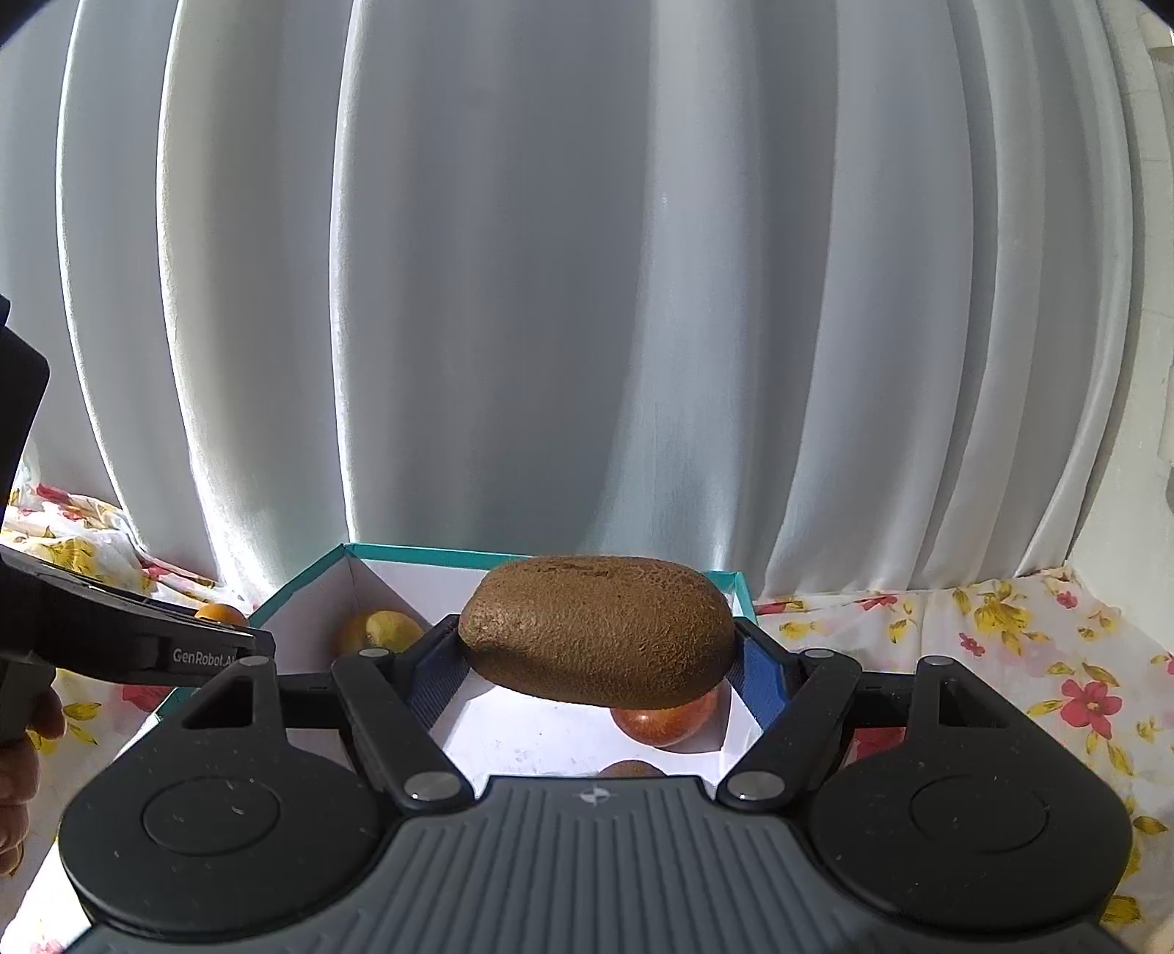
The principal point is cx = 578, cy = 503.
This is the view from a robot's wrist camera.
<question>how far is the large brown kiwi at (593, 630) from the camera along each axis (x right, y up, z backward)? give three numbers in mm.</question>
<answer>(0, -29, -116)</answer>
